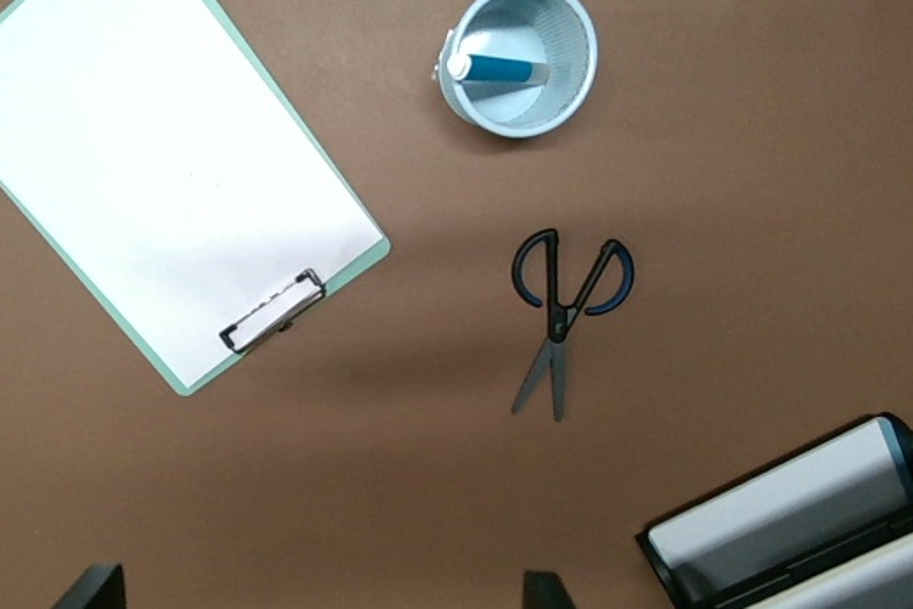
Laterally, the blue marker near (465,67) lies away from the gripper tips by 6.6 centimetres to the right.
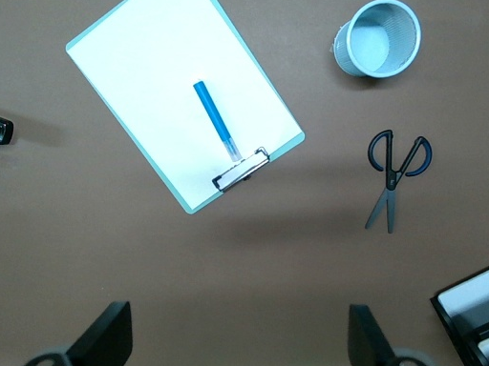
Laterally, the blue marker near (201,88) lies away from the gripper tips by 8.2 centimetres to the left.
